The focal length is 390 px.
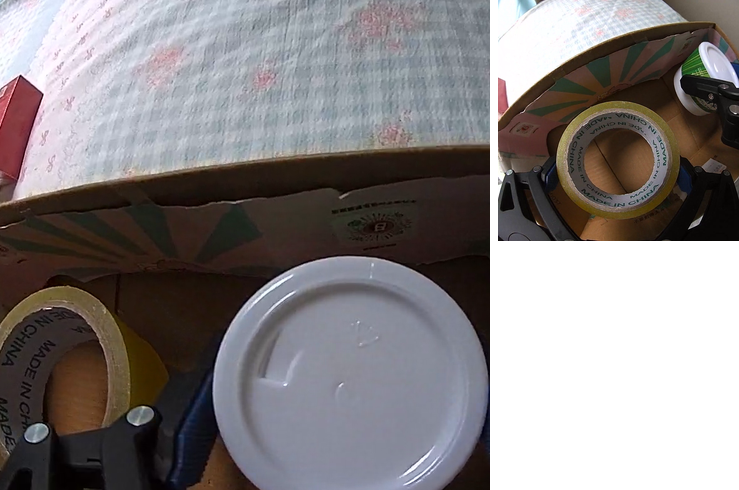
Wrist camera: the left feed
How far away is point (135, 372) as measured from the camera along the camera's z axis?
0.464 ft

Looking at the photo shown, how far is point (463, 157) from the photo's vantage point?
86 mm

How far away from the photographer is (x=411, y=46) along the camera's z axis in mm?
209

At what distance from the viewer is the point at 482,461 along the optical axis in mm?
133

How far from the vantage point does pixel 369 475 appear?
0.231 ft

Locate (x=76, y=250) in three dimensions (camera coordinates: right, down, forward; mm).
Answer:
(-90, 3, 190)

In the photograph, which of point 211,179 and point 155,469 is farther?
point 211,179

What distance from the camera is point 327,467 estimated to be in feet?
0.242

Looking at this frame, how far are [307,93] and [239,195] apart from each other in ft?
0.461

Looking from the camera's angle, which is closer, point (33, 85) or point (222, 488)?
point (222, 488)

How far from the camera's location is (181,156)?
0.813ft

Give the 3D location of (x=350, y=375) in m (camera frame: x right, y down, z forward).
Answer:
(0.023, 0.031, 0.083)

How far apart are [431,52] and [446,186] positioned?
16.1 cm

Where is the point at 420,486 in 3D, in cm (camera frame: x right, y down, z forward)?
(3.5, 5.4, 6.6)

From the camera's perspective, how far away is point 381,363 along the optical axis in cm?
8.3

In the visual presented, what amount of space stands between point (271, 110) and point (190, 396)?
0.624 ft

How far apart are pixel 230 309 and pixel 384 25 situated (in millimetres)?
211

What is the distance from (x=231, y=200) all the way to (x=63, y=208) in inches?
3.00

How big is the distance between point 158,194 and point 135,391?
7.4 centimetres

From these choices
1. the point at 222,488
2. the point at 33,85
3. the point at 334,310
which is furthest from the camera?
the point at 33,85

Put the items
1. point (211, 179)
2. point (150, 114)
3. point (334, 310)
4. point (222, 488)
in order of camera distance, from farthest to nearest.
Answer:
point (150, 114) > point (222, 488) > point (211, 179) > point (334, 310)

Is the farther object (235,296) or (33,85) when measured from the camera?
(33,85)

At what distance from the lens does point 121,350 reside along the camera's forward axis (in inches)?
5.62
